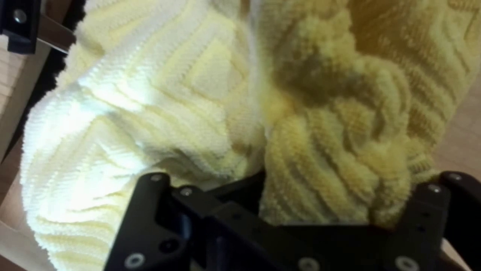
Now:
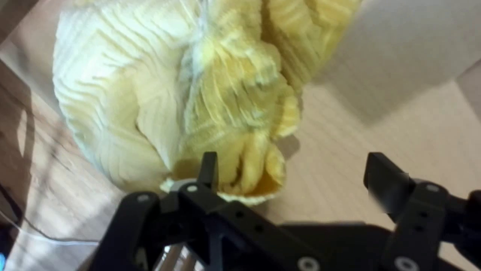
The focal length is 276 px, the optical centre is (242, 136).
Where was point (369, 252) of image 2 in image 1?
on the gripper
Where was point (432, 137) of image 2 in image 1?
out of view
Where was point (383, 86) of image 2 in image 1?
out of view
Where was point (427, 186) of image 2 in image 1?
on the gripper
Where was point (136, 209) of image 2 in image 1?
on the gripper
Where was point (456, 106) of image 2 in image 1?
out of view
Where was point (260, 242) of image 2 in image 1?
on the gripper
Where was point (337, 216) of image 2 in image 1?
out of view
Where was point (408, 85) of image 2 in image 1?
out of view
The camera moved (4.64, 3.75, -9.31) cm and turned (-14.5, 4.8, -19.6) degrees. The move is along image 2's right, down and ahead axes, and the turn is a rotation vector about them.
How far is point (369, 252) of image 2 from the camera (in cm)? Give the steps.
In image 1: it moves with the camera, so can't triangulate
Depth by eye ≈ 8.4 cm
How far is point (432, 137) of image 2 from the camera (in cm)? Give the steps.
In image 1: out of view, so can't triangulate
Depth by eye ≈ 25.5 cm
